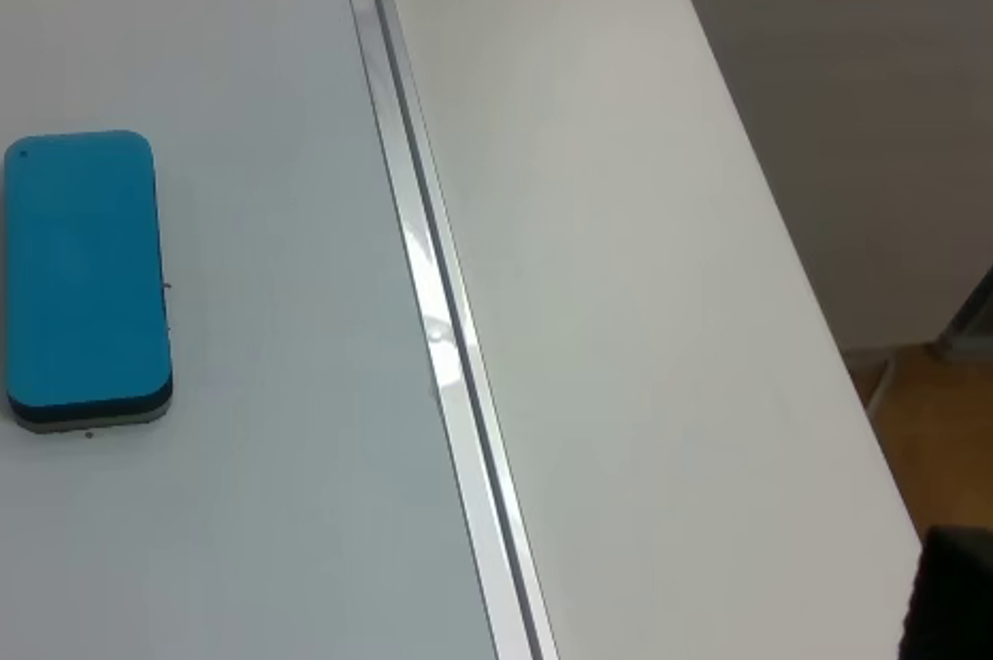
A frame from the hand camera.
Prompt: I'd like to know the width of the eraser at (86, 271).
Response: 5.1 centimeters

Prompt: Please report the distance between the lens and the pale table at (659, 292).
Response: The depth is 46.9 centimeters.

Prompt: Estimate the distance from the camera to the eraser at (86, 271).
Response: Its depth is about 42.8 centimeters.

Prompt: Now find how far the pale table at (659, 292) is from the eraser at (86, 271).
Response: Roughly 20.3 centimeters.

